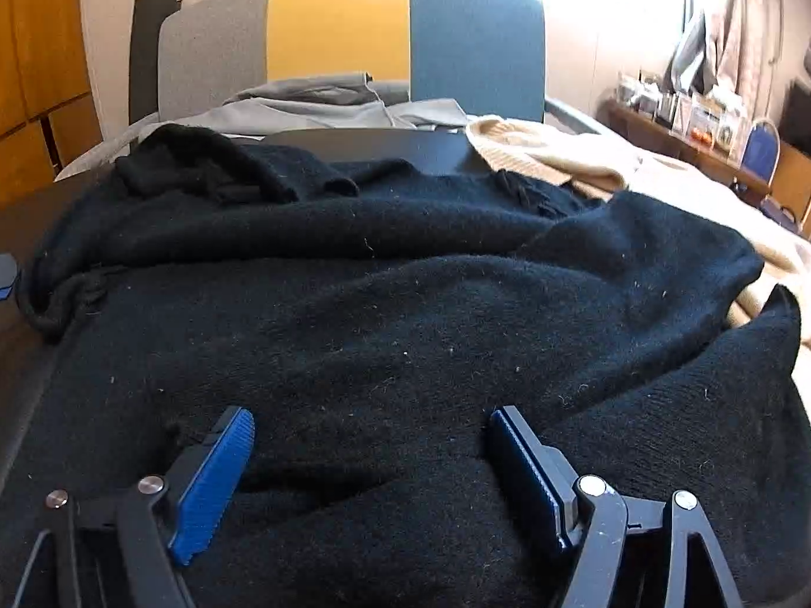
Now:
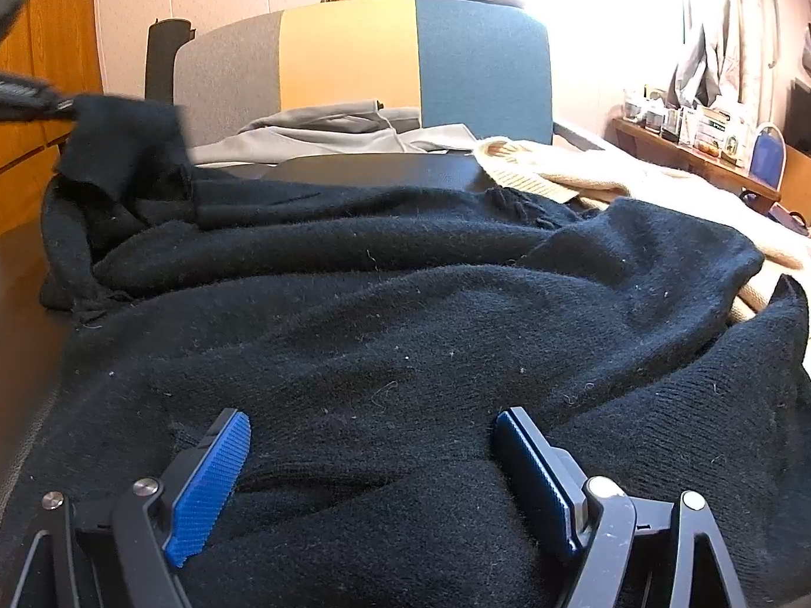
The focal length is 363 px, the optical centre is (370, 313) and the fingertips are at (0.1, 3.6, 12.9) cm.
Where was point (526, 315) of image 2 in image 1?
[524, 311]
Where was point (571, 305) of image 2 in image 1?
[569, 302]
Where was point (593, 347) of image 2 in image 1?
[589, 347]
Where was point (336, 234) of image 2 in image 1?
[335, 215]
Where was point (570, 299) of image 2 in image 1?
[569, 295]
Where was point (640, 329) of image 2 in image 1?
[636, 329]
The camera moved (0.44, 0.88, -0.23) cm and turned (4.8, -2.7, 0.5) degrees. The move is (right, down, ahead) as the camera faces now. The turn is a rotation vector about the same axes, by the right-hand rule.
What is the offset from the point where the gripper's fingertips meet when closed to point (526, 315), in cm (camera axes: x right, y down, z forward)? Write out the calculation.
Same point in image 1: (524, 311)
Lens distortion: small
Corrected for the turn = (524, 311) rotated by (-4.8, 2.7, -0.5) degrees = (545, 340)
Shift in y = 340 − 315 = 25 px
Pixels from centre = 340 − 313 = 27 px
Depth = (focal length × move down − pixels from centre × move ahead) ÷ shift = (363 × 0.88 − 27 × (-0.23)) ÷ 25 = (319.44 − (-6.21)) ÷ 25 = 325.65 ÷ 25 = 13.0 cm
Right of the camera ≈ 6.0 cm
Down from the camera ≈ 0.0 cm
From the fingertips = (right, down, depth) − fingertips = (6.0, 0.0, 13.0) − (0.1, 3.6, 12.9) = (5.9, -3.6, 0.1) cm
If I closed now, would that point be between the fingertips? no
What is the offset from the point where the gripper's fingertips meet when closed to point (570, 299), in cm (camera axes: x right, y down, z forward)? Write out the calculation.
Same point in image 1: (569, 295)
Lens distortion: large, but it has little effect on this depth
Corrected for the turn = (569, 295) rotated by (-4.8, 2.7, -0.5) degrees = (592, 323)
Shift in y = 323 − 299 = 24 px
Pixels from centre = 323 − 313 = 10 px
Depth = (focal length × move down − pixels from centre × move ahead) ÷ shift = (363 × 0.88 − 10 × (-0.23)) ÷ 24 = (319.44 − (-2.3)) ÷ 24 = 321.74 ÷ 24 = 13.4 cm
Right of the camera ≈ 8.3 cm
Down from the camera ≈ -0.6 cm
From the fingertips = (right, down, depth) − fingertips = (8.3, -0.6, 13.4) − (0.1, 3.6, 12.9) = (8.2, -4.2, 0.5) cm
If I closed now, would that point be between the fingertips? no
